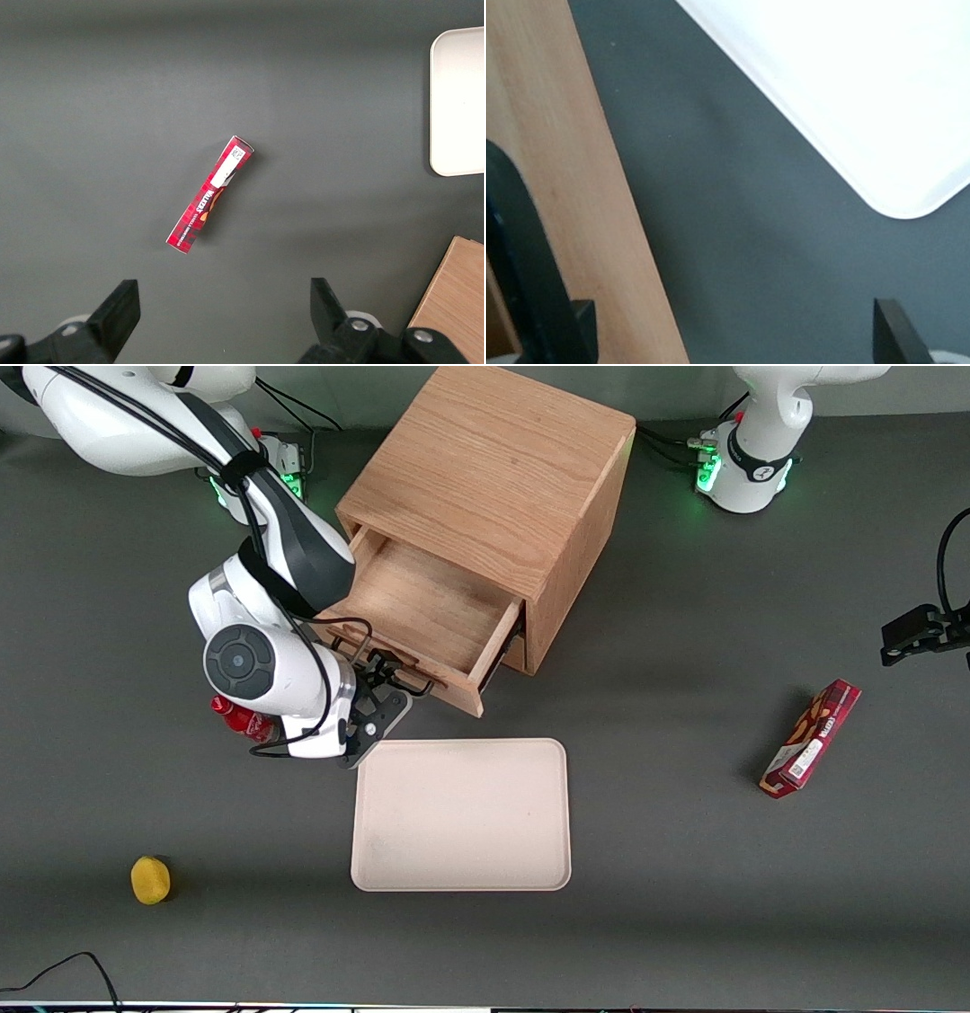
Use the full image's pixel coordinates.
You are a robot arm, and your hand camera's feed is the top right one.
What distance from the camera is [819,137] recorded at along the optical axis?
1.130ft

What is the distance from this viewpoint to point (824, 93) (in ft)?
1.098

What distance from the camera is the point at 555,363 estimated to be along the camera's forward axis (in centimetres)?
11.1

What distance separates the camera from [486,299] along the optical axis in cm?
14.5

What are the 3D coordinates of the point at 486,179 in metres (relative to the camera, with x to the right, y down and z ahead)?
(-0.052, -0.001, 0.105)

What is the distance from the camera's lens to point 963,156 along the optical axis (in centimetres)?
31.7

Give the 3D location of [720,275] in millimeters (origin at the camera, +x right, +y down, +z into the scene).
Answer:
(-5, 80, 411)

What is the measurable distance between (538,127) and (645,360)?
0.106m

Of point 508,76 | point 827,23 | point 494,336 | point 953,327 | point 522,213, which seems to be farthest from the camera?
point 953,327

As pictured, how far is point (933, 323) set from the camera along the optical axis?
36.2 centimetres

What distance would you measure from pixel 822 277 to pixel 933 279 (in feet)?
0.278

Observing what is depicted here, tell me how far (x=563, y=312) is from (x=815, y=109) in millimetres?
262

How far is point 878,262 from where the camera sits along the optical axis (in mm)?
362

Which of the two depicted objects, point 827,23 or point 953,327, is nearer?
point 827,23

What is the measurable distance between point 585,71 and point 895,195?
0.236 meters

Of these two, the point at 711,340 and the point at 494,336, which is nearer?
the point at 494,336

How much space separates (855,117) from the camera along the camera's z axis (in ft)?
1.093
